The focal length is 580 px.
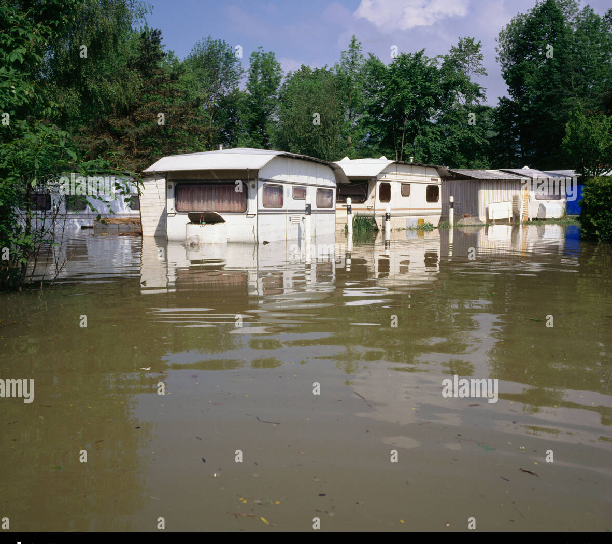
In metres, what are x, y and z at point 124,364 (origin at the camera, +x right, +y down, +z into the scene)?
(-1.82, 0.93, 5.89)

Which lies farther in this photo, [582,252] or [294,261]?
[582,252]

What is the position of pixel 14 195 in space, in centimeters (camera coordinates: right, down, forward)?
(-431, -113, 874)

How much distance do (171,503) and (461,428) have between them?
2.16 m

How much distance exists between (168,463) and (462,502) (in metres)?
1.84

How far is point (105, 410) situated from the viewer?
4.64m

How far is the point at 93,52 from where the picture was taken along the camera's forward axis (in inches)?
925

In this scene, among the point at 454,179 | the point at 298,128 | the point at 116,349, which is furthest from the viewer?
the point at 298,128

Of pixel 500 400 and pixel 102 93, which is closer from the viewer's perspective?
pixel 500 400

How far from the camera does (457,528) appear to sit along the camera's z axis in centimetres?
302

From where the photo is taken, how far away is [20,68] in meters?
9.66

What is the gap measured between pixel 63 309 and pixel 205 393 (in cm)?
454

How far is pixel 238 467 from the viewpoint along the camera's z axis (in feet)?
12.1

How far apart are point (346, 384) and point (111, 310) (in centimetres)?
464

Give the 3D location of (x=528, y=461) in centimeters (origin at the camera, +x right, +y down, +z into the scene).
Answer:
(144, 122, 374)

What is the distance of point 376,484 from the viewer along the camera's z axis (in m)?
3.47

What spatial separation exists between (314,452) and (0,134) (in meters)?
7.77

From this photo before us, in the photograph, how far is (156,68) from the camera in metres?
39.5

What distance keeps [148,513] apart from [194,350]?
10.7 feet

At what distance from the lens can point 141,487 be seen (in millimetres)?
3460

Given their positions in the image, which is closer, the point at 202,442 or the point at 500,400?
the point at 202,442

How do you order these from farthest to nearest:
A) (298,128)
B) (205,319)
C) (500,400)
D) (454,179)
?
(298,128) → (454,179) → (205,319) → (500,400)
